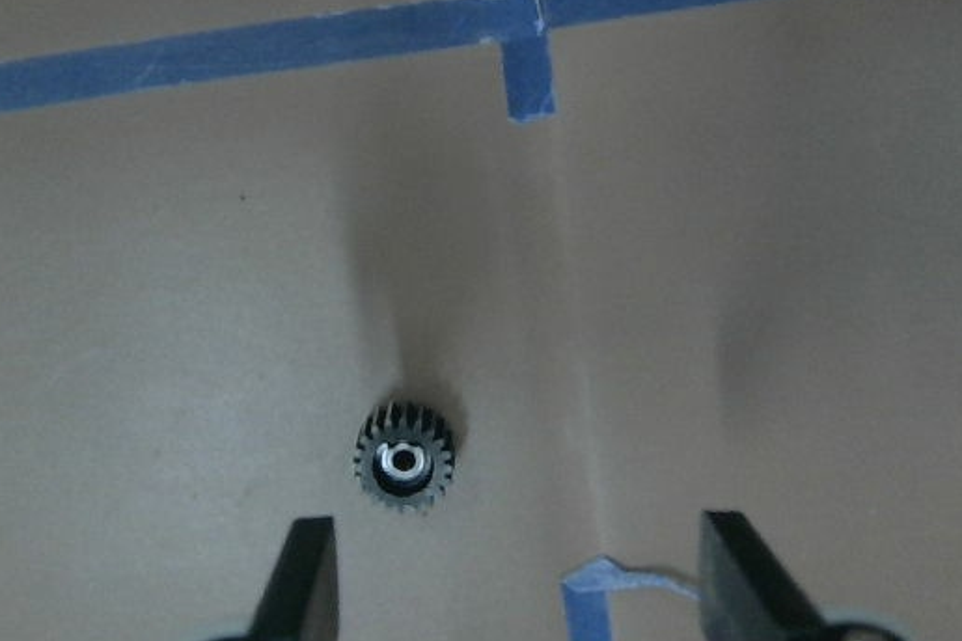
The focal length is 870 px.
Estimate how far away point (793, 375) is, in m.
0.19
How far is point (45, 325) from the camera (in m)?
0.19
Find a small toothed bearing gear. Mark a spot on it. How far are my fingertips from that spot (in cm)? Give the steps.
Where the fingertips would meet: at (515, 554), depth ≈ 16.0 cm
Small toothed bearing gear: at (403, 457), depth ≈ 18.8 cm
Forward = object depth − fingertip depth = 18.8 − 16.0 = 2.8 cm
Right of the fingertips ≈ -2.2 cm
Down from the fingertips ≈ -1.1 cm
Straight-line distance = √(forward² + right² + down²) = √(2.8² + (-2.2)² + (-1.1)²) = 3.7 cm
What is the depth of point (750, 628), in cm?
12.7
